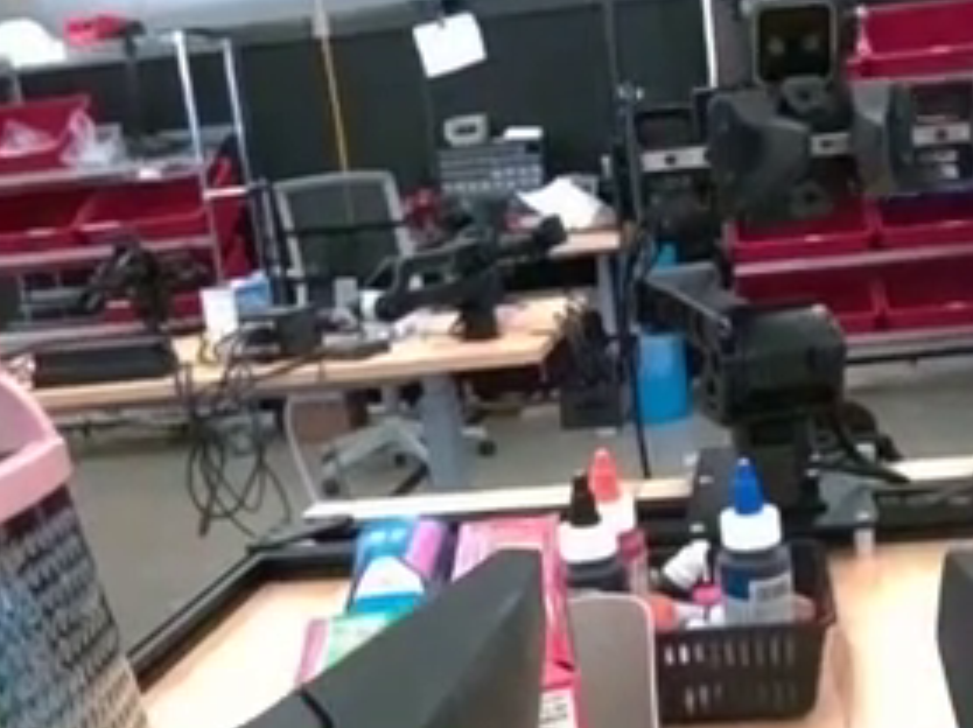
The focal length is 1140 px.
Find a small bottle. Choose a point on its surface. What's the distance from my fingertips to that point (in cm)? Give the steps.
Where the fingertips would meet: at (751, 611), depth ≈ 11.0 cm
Small bottle: at (750, 530), depth ≈ 52.5 cm
Forward = object depth - fingertip depth = 52.5 - 11.0 = 41.5 cm
Right of the fingertips ≈ 3.8 cm
Down from the fingertips ≈ 3.5 cm
Straight-line distance = √(forward² + right² + down²) = √(41.5² + 3.8² + 3.5²) = 41.8 cm
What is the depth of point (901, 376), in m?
4.692
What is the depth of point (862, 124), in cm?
55.9
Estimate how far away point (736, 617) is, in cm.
53.1
